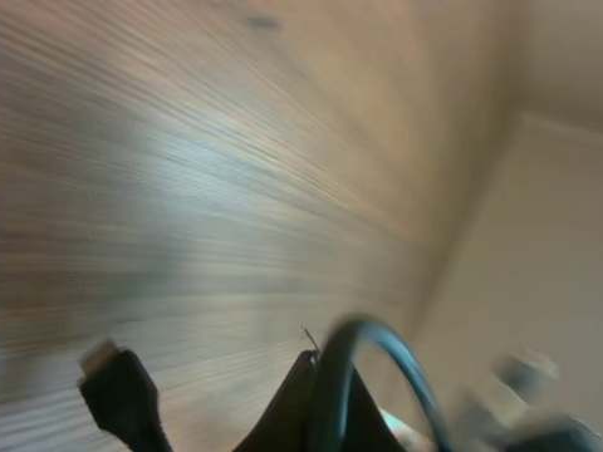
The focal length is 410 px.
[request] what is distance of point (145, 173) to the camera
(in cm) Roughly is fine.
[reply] Point (145, 173) lies at roughly 17 cm from the camera.
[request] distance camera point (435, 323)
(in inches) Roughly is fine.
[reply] Seen from the camera, point (435, 323) lies at a depth of 37 in.
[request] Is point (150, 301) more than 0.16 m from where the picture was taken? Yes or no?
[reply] Yes
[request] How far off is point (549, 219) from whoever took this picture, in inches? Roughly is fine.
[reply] Measured from the camera, point (549, 219) is 34 in away.
